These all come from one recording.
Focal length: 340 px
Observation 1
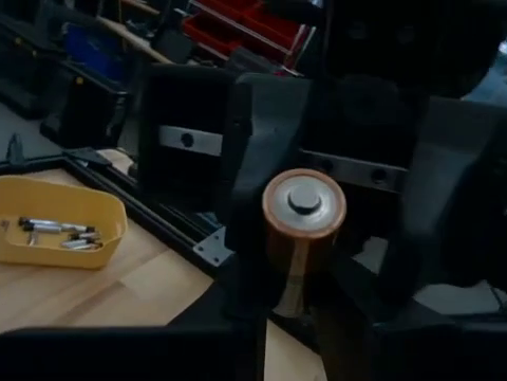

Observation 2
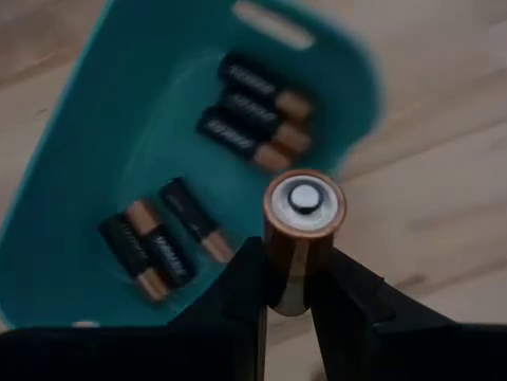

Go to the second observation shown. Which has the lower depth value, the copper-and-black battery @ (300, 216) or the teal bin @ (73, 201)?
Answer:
The copper-and-black battery
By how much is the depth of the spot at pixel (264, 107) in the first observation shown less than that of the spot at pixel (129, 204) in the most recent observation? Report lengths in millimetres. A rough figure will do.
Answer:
62 mm
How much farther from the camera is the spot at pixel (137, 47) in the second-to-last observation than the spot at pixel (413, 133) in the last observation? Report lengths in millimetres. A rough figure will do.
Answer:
2589 mm
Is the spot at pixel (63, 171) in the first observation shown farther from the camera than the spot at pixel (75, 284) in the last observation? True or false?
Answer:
True
